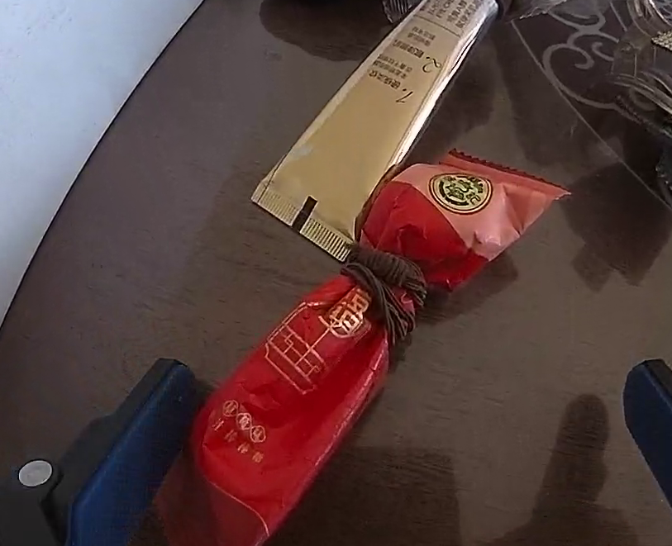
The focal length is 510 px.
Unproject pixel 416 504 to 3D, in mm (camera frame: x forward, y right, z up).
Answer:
(110, 17, -55)

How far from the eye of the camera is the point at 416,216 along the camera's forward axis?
0.111 metres

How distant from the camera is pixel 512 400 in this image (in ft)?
0.388

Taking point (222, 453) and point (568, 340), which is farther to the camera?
point (568, 340)

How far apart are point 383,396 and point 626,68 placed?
0.119m

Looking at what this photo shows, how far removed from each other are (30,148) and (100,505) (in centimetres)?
10.0

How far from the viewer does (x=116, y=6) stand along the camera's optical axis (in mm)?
136

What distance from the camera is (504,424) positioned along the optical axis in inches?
4.56

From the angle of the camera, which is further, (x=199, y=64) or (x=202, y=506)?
(x=199, y=64)

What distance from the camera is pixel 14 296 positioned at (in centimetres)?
13.5

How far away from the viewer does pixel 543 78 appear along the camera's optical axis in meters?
0.161

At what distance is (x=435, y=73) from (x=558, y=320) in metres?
0.076

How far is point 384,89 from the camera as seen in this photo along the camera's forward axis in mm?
135

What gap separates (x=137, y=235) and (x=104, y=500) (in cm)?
8.5

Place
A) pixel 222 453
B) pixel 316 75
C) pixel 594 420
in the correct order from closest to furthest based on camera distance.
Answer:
pixel 222 453 < pixel 594 420 < pixel 316 75

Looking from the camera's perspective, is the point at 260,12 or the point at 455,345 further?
the point at 260,12

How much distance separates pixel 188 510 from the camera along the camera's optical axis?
98mm

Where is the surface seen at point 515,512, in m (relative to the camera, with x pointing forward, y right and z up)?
(0.107, 0.040, -0.058)

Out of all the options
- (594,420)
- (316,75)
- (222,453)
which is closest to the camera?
(222,453)

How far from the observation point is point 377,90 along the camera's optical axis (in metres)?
0.136

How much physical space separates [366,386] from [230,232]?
0.204 feet

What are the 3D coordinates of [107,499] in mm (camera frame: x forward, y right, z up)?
(75, -40, -39)

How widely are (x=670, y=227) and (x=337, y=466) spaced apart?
0.399ft
